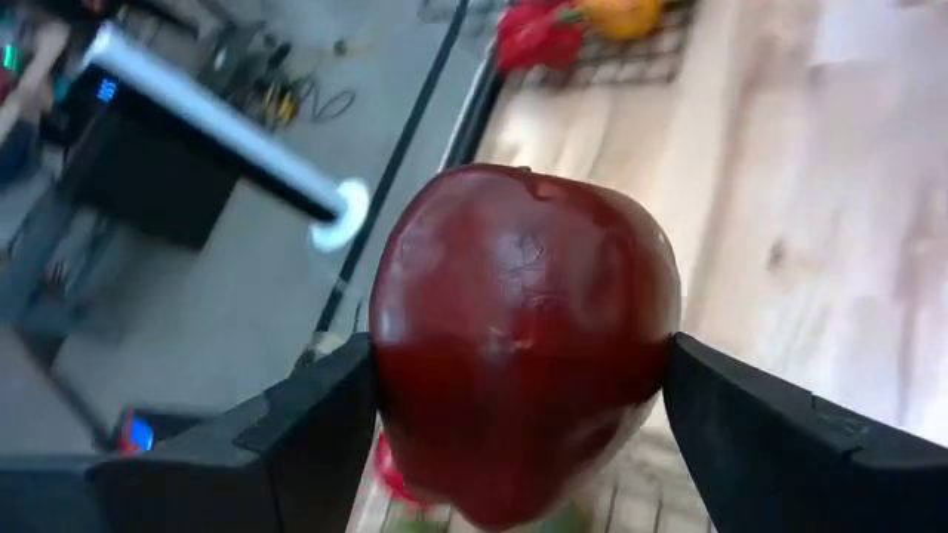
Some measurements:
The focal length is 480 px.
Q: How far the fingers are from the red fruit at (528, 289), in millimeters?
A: About 29 mm from the red fruit at (528, 289).
